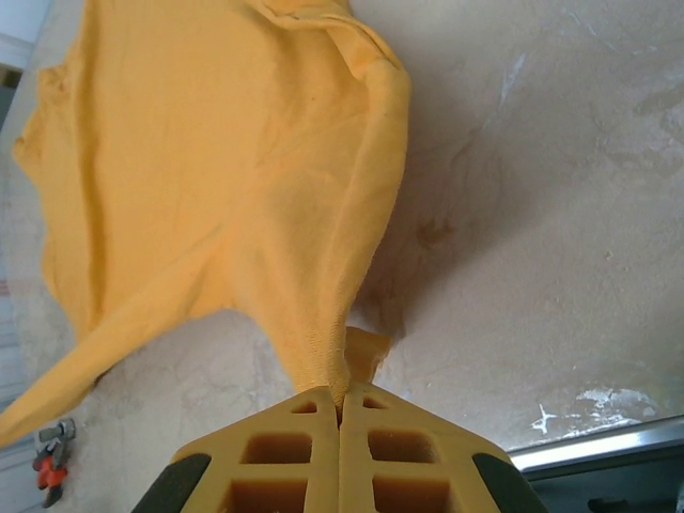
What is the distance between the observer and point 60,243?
0.571 meters

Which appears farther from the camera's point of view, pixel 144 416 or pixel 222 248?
pixel 144 416

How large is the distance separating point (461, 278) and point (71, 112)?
1.710ft

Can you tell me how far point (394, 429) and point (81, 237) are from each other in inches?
21.37

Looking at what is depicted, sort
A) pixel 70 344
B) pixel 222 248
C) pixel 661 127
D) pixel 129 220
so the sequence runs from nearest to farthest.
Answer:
pixel 661 127, pixel 222 248, pixel 129 220, pixel 70 344

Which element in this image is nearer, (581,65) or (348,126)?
(581,65)

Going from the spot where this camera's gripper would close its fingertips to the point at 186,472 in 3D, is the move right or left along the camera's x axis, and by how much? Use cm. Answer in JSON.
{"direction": "left", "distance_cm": 2.2}

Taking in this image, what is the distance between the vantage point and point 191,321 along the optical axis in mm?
396

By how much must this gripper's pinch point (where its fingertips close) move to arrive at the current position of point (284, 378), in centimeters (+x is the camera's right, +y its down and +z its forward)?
(-4.2, 6.1, 22.6)

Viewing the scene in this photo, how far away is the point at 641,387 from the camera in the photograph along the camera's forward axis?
0.182 m

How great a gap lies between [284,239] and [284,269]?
2.0 centimetres

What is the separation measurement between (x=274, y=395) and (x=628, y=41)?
30.6cm

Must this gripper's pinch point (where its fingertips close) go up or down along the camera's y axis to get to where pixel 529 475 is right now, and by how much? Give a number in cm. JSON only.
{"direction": "down", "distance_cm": 7.5}

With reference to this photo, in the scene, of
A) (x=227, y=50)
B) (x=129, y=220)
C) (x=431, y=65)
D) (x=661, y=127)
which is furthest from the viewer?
(x=129, y=220)

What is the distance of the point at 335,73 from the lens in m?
0.266

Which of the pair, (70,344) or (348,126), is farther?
(70,344)

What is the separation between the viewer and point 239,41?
0.323 meters

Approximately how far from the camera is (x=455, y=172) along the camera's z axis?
0.232 meters

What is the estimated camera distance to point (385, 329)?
26.3cm

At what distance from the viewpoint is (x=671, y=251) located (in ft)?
0.572

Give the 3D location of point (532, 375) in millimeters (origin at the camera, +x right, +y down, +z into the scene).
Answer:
(97, 61, 210)

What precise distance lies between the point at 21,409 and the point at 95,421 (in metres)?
0.122

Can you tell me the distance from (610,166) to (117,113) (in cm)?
47.8

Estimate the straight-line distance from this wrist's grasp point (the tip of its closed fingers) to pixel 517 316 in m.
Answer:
0.150

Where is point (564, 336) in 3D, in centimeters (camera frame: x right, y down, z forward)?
(10.8, 3.9, 20.0)

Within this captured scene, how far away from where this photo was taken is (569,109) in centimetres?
19.7

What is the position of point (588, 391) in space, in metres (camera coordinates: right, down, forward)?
(0.116, 0.064, 0.195)
